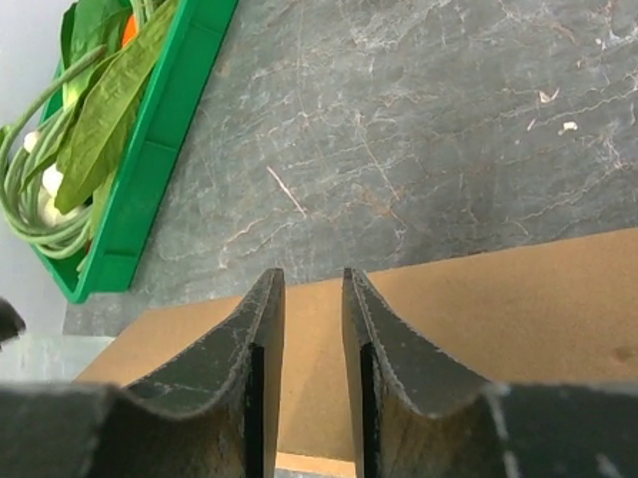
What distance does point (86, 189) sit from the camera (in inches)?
20.25

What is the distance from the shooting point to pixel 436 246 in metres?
0.372

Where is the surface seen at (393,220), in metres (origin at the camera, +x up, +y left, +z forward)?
(0.013, -0.053, 0.397)

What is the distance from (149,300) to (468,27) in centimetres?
41.0

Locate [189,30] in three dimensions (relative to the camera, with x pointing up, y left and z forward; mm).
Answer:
(199, 124, 524)

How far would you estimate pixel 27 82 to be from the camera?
0.728 metres

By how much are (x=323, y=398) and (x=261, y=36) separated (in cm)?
44.4

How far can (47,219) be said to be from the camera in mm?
632

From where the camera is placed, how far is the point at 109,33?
61.7 cm

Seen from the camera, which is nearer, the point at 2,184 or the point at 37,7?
the point at 2,184

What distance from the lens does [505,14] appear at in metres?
0.358

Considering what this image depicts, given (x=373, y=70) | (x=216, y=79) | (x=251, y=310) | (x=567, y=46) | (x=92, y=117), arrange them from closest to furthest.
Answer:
1. (x=251, y=310)
2. (x=567, y=46)
3. (x=373, y=70)
4. (x=92, y=117)
5. (x=216, y=79)

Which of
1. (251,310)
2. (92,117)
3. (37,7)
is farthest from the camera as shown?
(37,7)

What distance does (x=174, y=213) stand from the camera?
0.578 m

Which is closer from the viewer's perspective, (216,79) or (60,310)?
(216,79)

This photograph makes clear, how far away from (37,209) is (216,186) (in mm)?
243

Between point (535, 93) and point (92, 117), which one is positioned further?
point (92, 117)

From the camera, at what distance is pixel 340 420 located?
14.2 cm

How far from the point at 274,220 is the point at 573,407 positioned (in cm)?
44.8

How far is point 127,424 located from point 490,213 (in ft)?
1.092

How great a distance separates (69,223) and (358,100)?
1.218ft

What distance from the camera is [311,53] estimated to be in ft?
1.553

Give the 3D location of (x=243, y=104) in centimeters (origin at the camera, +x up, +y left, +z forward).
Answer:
(12.8, 7.2, 52.7)
